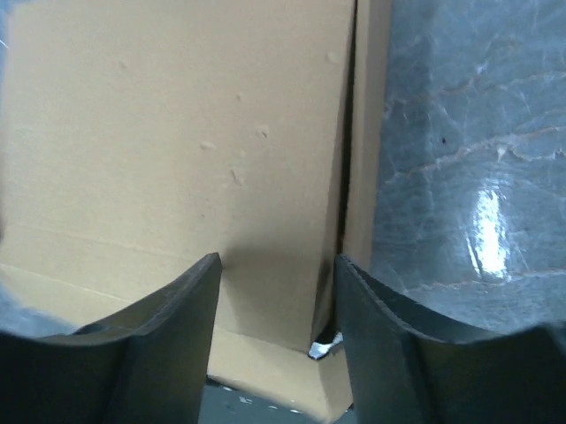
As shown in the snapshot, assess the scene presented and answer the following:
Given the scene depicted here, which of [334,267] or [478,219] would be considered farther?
[478,219]

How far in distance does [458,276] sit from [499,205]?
0.146 ft

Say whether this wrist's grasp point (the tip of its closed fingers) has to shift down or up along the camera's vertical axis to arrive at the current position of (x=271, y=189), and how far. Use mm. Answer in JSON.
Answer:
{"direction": "up", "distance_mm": 32}

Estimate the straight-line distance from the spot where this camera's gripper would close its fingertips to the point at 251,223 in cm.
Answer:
2.7

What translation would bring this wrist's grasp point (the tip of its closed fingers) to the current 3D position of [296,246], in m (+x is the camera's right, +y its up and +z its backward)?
(0.009, 0.006, -0.005)

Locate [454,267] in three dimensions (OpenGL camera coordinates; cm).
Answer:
(9.7, -3.1, -19.3)

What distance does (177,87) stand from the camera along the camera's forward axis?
0.186 metres

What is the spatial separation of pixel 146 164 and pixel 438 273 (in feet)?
0.588

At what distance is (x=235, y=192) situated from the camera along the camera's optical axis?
0.172 metres

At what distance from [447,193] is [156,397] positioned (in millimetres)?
176

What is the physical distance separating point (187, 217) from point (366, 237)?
9.9 cm

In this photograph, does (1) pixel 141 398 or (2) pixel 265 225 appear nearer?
(1) pixel 141 398

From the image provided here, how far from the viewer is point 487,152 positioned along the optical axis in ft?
0.599

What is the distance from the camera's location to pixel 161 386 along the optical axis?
7.6 centimetres

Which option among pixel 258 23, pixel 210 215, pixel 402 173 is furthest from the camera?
pixel 402 173

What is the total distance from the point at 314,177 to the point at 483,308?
0.123 meters

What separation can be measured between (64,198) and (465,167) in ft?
0.823

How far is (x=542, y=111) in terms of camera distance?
0.171 meters

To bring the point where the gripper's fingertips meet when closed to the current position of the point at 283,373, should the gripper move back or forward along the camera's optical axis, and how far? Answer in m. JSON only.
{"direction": "forward", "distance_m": 0.019}

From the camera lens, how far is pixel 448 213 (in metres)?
0.193

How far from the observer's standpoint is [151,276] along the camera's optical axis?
0.642ft

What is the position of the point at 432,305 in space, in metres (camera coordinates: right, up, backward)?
(0.088, -0.054, -0.200)

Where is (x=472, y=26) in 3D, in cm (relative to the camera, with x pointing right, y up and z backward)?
(10.1, 9.8, -18.1)

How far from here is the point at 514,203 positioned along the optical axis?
179 millimetres

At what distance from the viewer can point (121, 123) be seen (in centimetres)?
20.7

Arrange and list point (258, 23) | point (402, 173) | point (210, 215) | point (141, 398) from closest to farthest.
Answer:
1. point (141, 398)
2. point (258, 23)
3. point (210, 215)
4. point (402, 173)

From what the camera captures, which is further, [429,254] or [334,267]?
[429,254]
